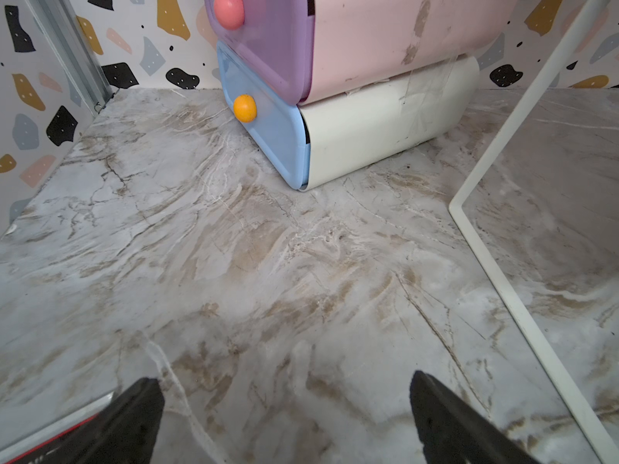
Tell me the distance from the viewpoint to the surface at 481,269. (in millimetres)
214 millimetres
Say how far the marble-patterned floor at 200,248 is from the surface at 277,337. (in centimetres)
9.4 centimetres
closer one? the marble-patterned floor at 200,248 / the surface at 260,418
the surface at 260,418
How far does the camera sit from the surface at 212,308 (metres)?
0.177 metres
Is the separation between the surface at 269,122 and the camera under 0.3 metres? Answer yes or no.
yes
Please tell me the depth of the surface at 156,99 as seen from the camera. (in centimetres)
35.1 centimetres
